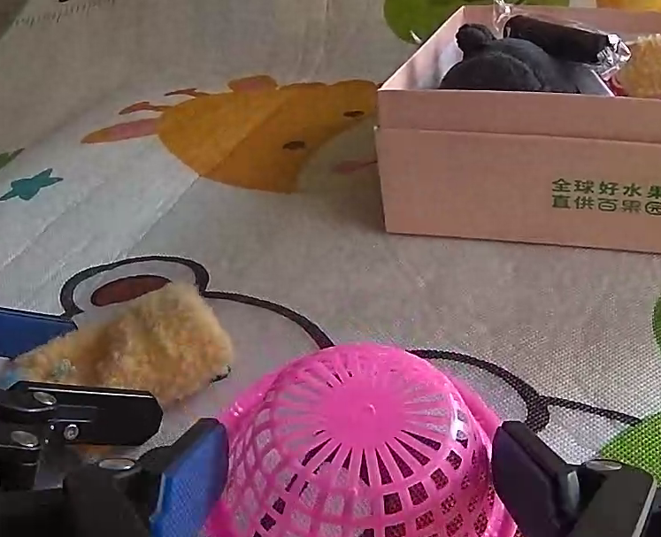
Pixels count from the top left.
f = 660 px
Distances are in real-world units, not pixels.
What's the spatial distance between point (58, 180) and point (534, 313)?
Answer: Approximately 31.7 cm
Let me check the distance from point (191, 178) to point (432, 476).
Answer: Approximately 30.9 cm
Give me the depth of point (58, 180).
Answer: Approximately 41.1 cm
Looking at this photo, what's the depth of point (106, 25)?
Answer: Approximately 71.5 cm
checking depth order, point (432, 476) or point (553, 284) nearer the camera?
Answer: Point (432, 476)
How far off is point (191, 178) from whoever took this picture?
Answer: Approximately 39.7 cm
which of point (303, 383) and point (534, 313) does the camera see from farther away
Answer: Point (534, 313)
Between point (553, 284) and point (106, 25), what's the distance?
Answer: Approximately 65.2 cm
